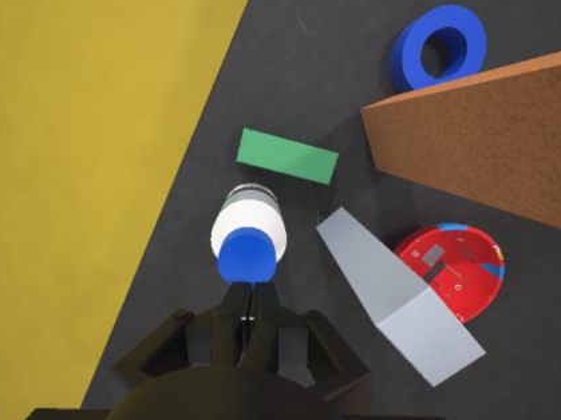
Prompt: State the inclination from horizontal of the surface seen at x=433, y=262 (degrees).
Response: 0°.

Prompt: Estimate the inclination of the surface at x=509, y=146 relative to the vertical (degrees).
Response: 0°.

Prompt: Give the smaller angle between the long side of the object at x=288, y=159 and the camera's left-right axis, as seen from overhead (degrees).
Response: 15°.

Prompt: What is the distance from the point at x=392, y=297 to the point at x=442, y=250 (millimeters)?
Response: 162 millimeters.

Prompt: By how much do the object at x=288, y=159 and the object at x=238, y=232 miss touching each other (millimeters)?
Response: 16 millimeters.

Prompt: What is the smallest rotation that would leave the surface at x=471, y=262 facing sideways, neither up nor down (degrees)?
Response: 41°.

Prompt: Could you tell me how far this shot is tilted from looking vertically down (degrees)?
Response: 16°.

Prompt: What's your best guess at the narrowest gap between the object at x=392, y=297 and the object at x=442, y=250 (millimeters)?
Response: 5 millimeters.

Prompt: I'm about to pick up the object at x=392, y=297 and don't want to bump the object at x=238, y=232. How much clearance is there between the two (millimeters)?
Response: 35 millimeters.

